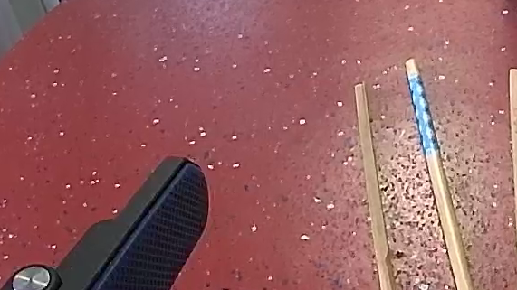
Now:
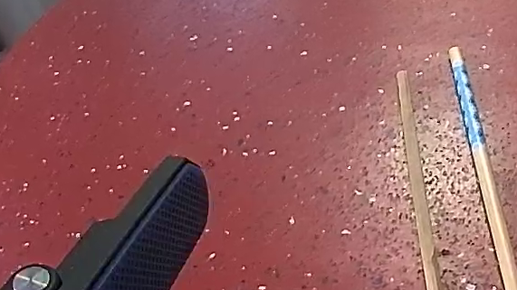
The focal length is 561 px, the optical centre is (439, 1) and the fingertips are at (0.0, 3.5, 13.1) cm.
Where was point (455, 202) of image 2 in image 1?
[409, 206]
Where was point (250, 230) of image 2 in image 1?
[215, 237]
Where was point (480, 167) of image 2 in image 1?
[433, 172]
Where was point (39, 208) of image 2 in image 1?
[17, 222]
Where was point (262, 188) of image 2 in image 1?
[226, 197]
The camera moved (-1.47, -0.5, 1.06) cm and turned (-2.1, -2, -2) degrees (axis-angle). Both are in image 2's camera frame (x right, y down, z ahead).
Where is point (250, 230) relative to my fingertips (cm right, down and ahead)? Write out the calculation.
Same point in image 1: (215, 237)
Lens distortion: too large to triangulate
Estimated depth ≈ 22.0 cm
Right of the camera ≈ -8.2 cm
Down from the camera ≈ 10.0 cm
From the fingertips = (right, down, depth) − fingertips = (-8.2, 10.0, 22.0) − (0.0, 3.5, 13.1) = (-8.2, 6.5, 8.9) cm
Between the fingers? no
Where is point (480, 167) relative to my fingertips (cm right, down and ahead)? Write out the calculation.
Same point in image 1: (433, 172)
Lens distortion: small
With the camera's turn undone = (433, 172) rotated by (2.1, 2, 2) degrees = (447, 150)
Disparity in x = 447 − 480 = -33 px
Pixels from centre = 447 − 439 = 8 px
Depth = (focal length × move right − pixels from centre × move ahead) / disparity = (561 × (-1.47) − 8 × 1.06) / (-33) = (-824.67 − 8.48) / (-33) = -833.15 / (-33) = 25.2 cm
Right of the camera ≈ 1.9 cm
Down from the camera ≈ 7.7 cm
From the fingertips = (right, down, depth) − fingertips = (1.9, 7.7, 25.2) − (0.0, 3.5, 13.1) = (1.9, 4.2, 12.1) cm
Between the fingers? no
